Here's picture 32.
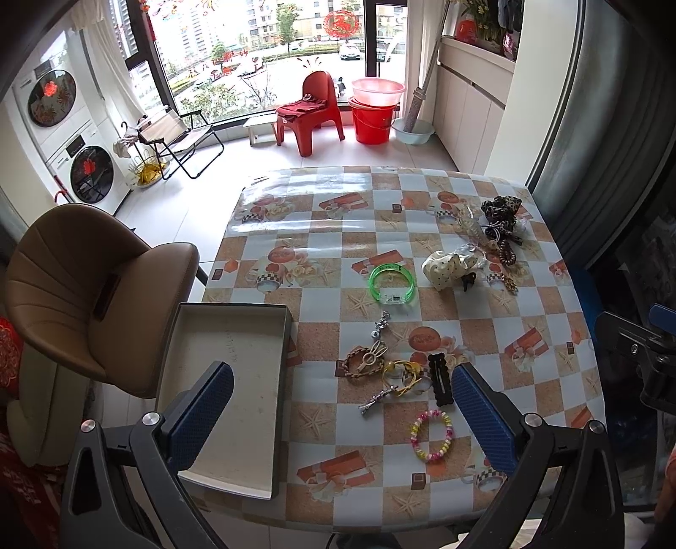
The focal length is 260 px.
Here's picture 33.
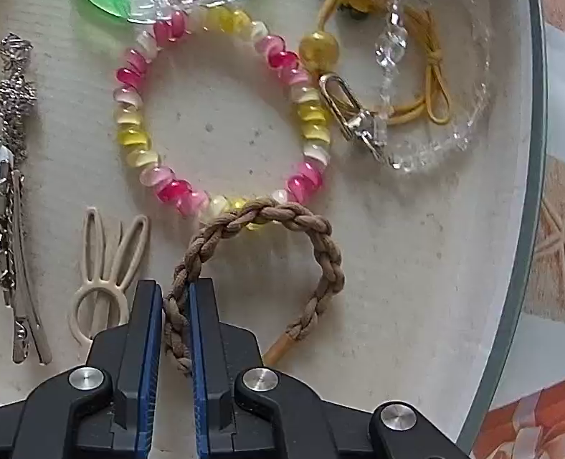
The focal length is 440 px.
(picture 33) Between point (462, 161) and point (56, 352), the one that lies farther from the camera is point (462, 161).
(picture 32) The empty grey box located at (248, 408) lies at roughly 13.6 inches from the camera.
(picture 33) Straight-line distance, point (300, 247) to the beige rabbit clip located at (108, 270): 2.4 inches.
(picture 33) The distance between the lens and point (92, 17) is 5.2 inches.
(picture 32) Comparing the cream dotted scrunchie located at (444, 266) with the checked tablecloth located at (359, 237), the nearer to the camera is the cream dotted scrunchie.
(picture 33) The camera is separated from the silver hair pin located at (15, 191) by 4.7 inches.
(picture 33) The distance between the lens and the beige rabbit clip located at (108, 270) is 5.1 inches.
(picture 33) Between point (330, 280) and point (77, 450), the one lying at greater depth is point (330, 280).
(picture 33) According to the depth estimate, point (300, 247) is 5.4 inches from the camera.
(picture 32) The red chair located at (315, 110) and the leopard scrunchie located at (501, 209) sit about 60.4 inches from each other.
